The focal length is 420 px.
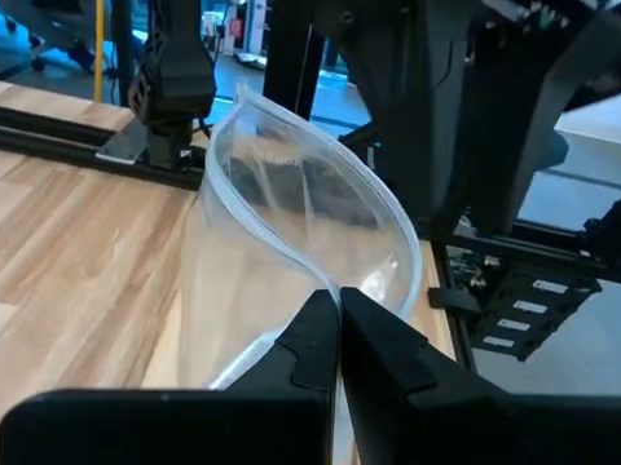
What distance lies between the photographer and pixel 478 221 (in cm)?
14.6

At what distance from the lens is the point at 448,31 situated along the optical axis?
122mm

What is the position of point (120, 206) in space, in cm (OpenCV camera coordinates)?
(-22.7, -3.2, 48.8)

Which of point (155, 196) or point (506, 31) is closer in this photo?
point (506, 31)

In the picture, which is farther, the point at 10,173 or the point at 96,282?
the point at 10,173

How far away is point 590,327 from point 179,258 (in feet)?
5.446

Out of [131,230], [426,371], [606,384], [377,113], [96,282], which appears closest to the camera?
[426,371]

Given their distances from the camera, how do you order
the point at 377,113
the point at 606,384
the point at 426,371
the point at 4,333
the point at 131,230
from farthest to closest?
1. the point at 606,384
2. the point at 131,230
3. the point at 4,333
4. the point at 377,113
5. the point at 426,371

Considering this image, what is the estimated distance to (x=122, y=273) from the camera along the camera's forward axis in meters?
0.411

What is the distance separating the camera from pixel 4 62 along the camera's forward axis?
7.249 feet

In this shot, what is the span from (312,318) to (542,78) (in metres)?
0.116

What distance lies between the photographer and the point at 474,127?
0.159m

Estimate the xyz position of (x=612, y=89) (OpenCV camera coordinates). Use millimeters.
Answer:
(131, -62, 188)

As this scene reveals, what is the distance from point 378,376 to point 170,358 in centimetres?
32.6

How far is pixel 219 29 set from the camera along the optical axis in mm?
2837

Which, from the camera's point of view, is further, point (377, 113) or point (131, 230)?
point (131, 230)

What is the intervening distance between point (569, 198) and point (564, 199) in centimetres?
4.7

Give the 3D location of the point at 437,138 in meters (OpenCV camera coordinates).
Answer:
(0.037, -0.027, 0.124)

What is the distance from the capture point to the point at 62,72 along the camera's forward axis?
89.23 inches

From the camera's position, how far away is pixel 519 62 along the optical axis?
150mm

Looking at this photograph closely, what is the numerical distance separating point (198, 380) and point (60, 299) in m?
0.164

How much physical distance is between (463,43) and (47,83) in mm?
2579

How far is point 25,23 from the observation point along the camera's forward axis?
2047 mm
